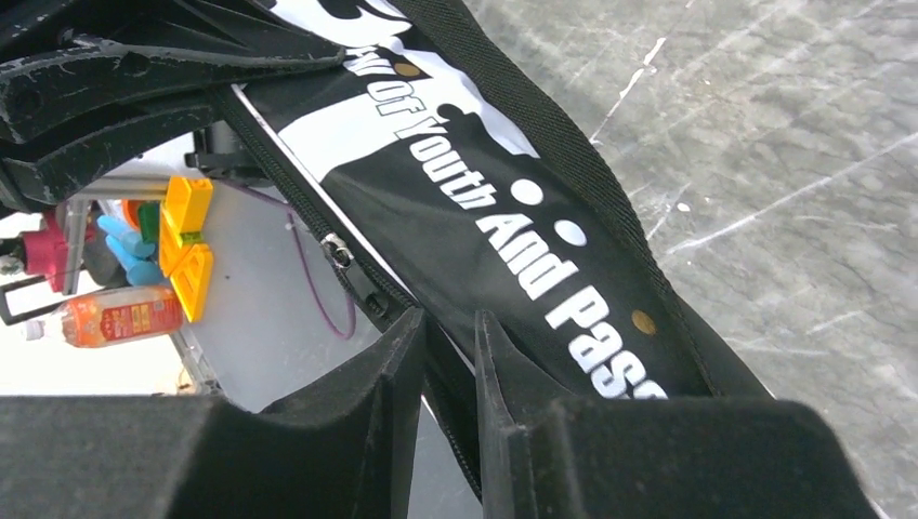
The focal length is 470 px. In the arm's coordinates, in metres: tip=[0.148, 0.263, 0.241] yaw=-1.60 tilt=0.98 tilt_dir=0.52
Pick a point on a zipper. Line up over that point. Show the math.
Zipper: at (368, 285)
Where the gripper would land: (449, 316)
Offset right in the image ≈ -0.023 m
Offset up in the image ≈ 0.009 m
Image right, in the arm's axes = (cos(yaw), sin(yaw)) = (cos(-1.60), sin(-1.60)) = (-0.029, -1.000)
Image up, in the arm's axes = (-sin(yaw), cos(yaw)) = (1.000, -0.029)
Move = offset right × image right + offset up × image up = -0.023 × (-0.029, -1.000) + 0.009 × (1.000, -0.029) = (0.010, 0.023) m
Goal = tip + move = (0.148, 0.263) + (0.010, 0.023) = (0.158, 0.286) m
Distance to move = √(0.010² + 0.023²) = 0.025 m
Lined up to begin with (within 0.02 m)? 0.025 ≥ 0.02, so no
